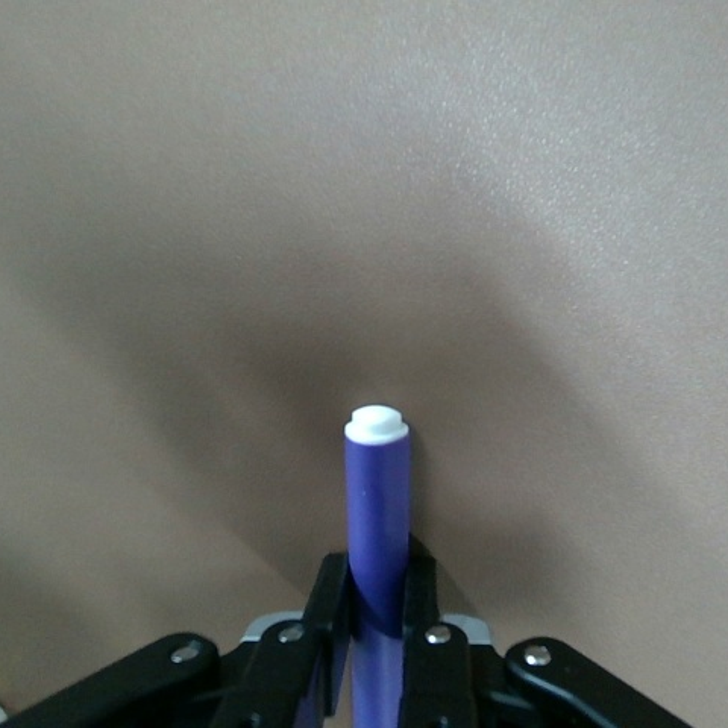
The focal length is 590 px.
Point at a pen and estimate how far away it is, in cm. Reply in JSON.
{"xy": [376, 433], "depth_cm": 13.6}
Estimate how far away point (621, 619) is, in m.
0.15
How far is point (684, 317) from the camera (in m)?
0.13
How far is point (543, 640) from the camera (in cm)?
11.2
